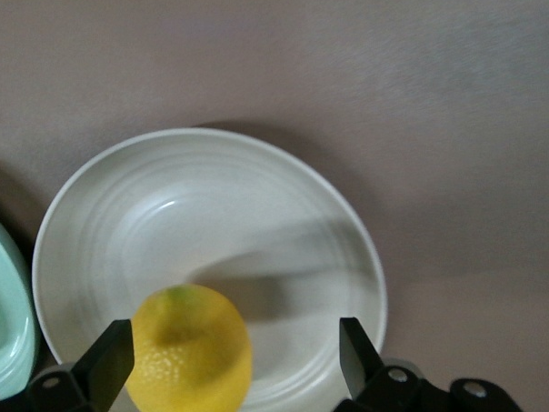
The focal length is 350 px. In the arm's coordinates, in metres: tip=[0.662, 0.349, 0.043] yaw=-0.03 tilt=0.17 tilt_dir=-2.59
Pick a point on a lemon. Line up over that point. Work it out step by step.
Lemon: pixel (192, 347)
Spot straight below the gripper: (250, 285)
Error right in the picture ≈ -0.019 m
Error up in the picture ≈ -0.007 m
Picture right, in the arm's axes = (cos(yaw), sin(yaw)) = (cos(-0.03), sin(-0.03)) = (1.000, -0.030)
Picture up, in the arm's axes = (-sin(yaw), cos(yaw)) = (0.030, 1.000)
Move = error right × picture right + error up × picture up = -0.019 × (1.000, -0.030) + (-0.007) × (0.030, 1.000) = (-0.019, -0.006) m
Goal = tip + move = (0.662, 0.349) + (-0.019, -0.006) = (0.643, 0.343) m
Distance to move = √((-0.019)² + (-0.006)²) = 0.01992 m
Already lined up (within 0.02 m)? 0.01992 < 0.02, so yes
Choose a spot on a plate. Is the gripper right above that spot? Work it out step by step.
Plate: pixel (216, 209)
Spot straight below the gripper: (250, 285)
Error right in the picture ≈ -0.017 m
Error up in the picture ≈ 0.045 m
Picture right, in the arm's axes = (cos(yaw), sin(yaw)) = (cos(-0.03), sin(-0.03)) = (1.000, -0.030)
Picture up, in the arm's axes = (-sin(yaw), cos(yaw)) = (0.030, 1.000)
Move = error right × picture right + error up × picture up = -0.017 × (1.000, -0.030) + 0.045 × (0.030, 1.000) = (-0.016, 0.046) m
Goal = tip + move = (0.662, 0.349) + (-0.016, 0.046) = (0.646, 0.395) m
Distance to move = √((-0.016)² + 0.046²) = 0.049 m
Lined up (within 0.02 m)? 0.049 ≥ 0.02, so no
